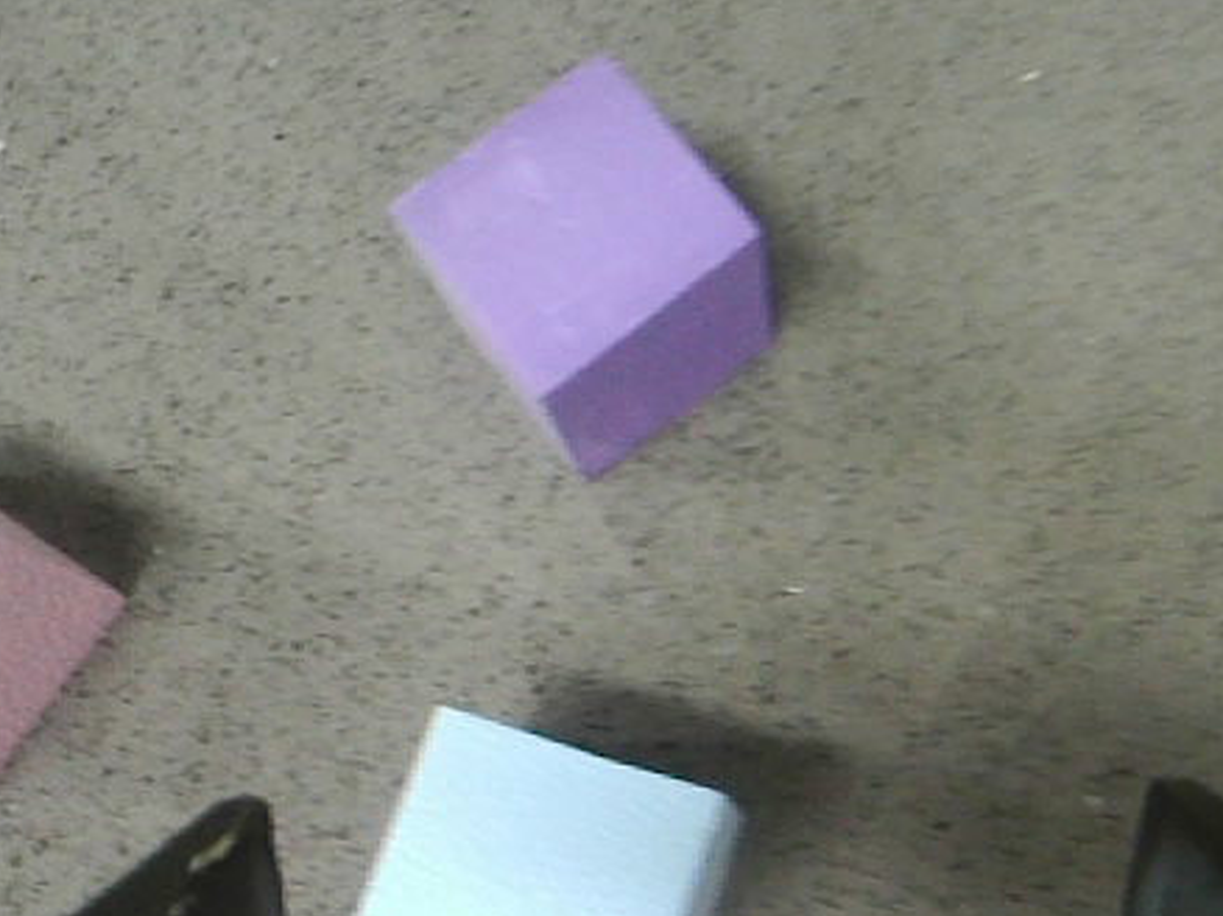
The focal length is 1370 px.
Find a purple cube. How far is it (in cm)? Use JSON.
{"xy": [598, 263], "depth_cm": 29.5}
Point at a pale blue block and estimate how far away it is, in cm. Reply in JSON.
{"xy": [543, 892], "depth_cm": 25.7}
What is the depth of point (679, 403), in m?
0.340
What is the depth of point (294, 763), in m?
0.331
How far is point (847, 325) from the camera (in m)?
0.352
